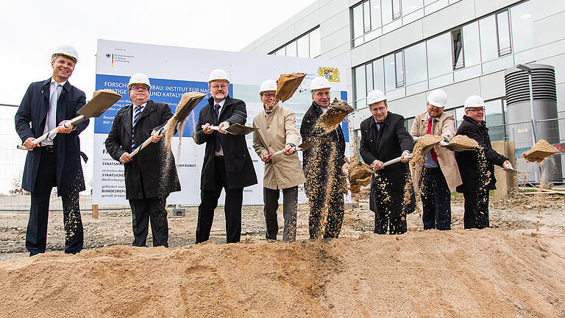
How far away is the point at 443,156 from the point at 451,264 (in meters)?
1.46

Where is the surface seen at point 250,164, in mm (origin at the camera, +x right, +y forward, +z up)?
(-331, 4070, -57)

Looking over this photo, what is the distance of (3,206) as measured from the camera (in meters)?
8.38

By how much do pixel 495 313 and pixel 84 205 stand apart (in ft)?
26.8

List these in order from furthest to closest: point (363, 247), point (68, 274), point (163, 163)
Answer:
point (163, 163), point (363, 247), point (68, 274)

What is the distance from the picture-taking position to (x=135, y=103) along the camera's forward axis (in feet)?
13.7

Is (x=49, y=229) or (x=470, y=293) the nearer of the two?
(x=470, y=293)

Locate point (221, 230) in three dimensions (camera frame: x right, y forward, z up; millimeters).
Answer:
(-1007, 6453, -1163)

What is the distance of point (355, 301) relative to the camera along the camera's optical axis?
8.82 feet

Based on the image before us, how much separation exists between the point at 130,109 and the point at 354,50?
48.2 feet

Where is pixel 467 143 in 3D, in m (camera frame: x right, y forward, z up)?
(1.90, 4.05, 0.16)

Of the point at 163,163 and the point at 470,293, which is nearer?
the point at 470,293

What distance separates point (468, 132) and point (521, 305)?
84.3 inches

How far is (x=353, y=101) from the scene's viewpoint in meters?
17.6

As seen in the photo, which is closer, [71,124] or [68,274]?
[68,274]

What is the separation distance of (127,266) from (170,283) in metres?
0.36

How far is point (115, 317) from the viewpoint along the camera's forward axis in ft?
7.75

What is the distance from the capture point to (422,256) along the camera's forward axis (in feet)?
10.6

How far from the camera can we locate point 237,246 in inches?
126

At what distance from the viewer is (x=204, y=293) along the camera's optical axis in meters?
2.62

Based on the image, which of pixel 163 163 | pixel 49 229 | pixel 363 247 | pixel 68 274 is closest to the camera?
pixel 68 274

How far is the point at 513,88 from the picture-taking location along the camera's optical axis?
1150 cm

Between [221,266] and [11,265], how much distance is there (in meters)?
1.45
